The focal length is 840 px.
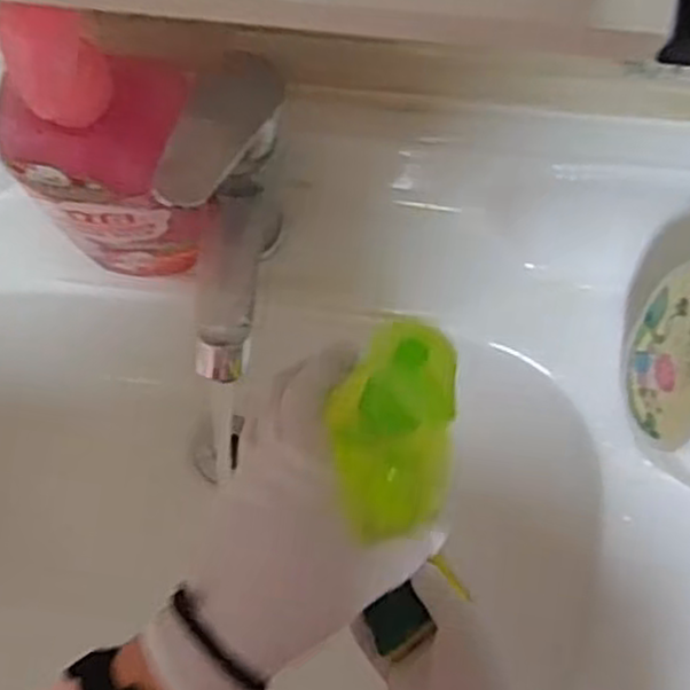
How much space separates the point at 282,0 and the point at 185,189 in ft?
0.513

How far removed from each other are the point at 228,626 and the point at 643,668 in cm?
37.3

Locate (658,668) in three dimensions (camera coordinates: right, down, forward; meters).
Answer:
(0.217, 0.230, 0.596)

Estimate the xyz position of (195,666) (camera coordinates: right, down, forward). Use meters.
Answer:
(-0.064, 0.140, 0.342)

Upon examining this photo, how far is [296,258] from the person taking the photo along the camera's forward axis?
60.8 centimetres

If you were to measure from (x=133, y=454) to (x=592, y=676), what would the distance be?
0.381m

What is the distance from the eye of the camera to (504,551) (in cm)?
62.9

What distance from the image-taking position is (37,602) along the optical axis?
0.637m

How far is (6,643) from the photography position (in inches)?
24.72

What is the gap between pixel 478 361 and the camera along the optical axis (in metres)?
0.639

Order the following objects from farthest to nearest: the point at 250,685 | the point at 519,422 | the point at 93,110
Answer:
1. the point at 519,422
2. the point at 93,110
3. the point at 250,685

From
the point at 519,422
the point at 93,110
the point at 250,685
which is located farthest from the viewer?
the point at 519,422

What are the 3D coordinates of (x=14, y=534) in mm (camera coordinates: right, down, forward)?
(-269, 154, 639)

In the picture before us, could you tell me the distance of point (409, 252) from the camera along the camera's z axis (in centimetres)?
61.6

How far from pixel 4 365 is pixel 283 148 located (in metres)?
0.266

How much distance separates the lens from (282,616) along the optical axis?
0.359m

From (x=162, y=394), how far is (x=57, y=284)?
11.6 centimetres

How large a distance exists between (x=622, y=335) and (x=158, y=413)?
1.123 ft

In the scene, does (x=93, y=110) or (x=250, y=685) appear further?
(x=93, y=110)

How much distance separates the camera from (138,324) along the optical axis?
65.0 cm

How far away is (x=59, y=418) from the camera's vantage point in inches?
25.48
